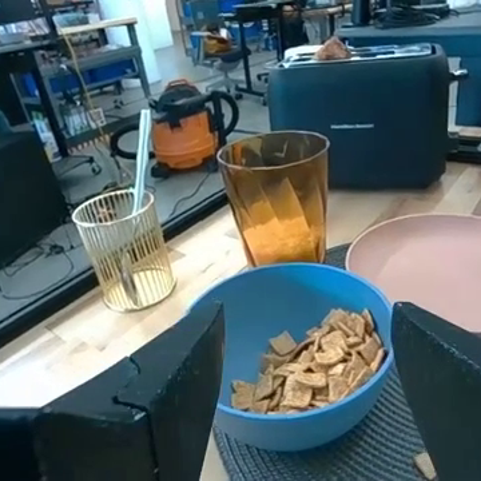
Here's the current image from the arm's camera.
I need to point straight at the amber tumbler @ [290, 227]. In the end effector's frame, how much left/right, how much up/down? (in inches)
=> right by 0.2 and down by 2.0
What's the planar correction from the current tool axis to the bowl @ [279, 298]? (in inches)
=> left by 0.1 and down by 4.3
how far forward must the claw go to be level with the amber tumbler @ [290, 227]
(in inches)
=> 9.2
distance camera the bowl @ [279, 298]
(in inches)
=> 14.2
